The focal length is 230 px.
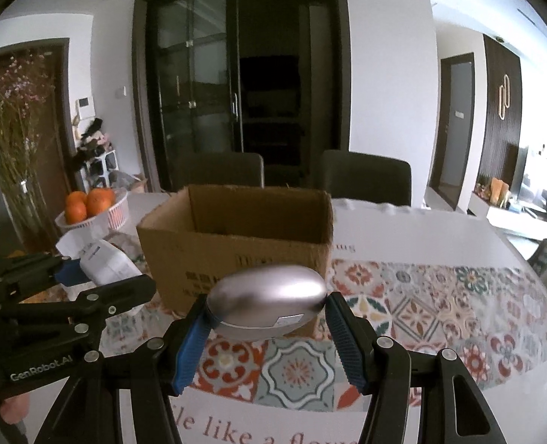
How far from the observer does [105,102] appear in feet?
4.669

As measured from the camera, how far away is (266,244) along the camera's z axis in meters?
0.219

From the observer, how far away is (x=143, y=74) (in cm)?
134.6

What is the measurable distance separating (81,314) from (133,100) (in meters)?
1.957

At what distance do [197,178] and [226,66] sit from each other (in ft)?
3.487

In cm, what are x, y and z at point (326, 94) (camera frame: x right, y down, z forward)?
(37.1, -88.6, 141.7)

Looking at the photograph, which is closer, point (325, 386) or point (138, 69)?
point (325, 386)

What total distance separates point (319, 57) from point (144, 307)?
1.699 meters

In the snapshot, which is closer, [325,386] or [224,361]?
[325,386]

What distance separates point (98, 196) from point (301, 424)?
0.650m

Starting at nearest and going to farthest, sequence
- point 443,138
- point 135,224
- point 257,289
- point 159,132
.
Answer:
point 257,289
point 135,224
point 159,132
point 443,138

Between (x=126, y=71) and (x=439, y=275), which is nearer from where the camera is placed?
(x=439, y=275)

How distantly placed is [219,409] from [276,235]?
27.4 cm

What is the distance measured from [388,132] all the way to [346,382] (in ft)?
4.729

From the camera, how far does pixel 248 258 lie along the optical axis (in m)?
0.231

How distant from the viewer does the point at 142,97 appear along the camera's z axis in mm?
1426

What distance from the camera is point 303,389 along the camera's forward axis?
0.712 ft

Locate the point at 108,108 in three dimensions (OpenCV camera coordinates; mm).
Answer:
(-1392, -1002, 1452)

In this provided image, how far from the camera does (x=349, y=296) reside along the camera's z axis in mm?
347

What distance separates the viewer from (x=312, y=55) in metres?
1.300

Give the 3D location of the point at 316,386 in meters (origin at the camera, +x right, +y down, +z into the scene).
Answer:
(0.052, 0.190, 0.219)

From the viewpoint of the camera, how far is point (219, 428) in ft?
0.558

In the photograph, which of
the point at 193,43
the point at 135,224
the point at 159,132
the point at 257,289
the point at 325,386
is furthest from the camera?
the point at 159,132
